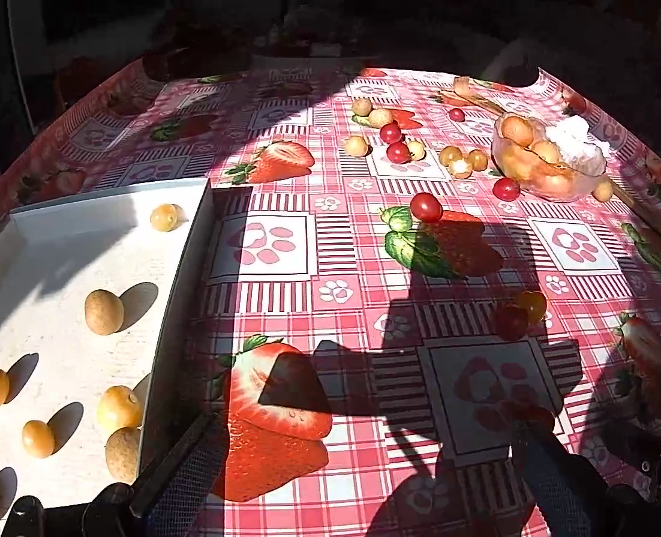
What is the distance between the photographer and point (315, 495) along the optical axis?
0.452 feet

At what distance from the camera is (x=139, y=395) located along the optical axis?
0.549 feet

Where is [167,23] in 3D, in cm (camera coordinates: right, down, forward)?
(-155.0, -229.1, 262.7)

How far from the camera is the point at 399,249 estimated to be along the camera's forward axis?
253 mm

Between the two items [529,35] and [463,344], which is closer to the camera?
[463,344]

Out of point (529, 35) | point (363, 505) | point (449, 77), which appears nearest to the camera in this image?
point (363, 505)

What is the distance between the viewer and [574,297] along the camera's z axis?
0.734 feet

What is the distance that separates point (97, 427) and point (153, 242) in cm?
14.5

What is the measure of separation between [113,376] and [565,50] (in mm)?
1888

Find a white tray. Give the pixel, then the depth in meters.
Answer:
(66, 239), 0.263 meters

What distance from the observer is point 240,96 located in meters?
0.504

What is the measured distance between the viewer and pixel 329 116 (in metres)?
0.438

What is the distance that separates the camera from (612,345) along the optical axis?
0.192 m

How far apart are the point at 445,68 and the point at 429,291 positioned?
2.217 metres

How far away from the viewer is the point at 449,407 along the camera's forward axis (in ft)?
0.551

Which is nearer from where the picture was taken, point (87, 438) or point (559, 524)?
point (559, 524)

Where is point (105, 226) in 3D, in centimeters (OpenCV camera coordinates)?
(-18.8, -4.0, 26.8)

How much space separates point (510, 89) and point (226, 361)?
0.728 m
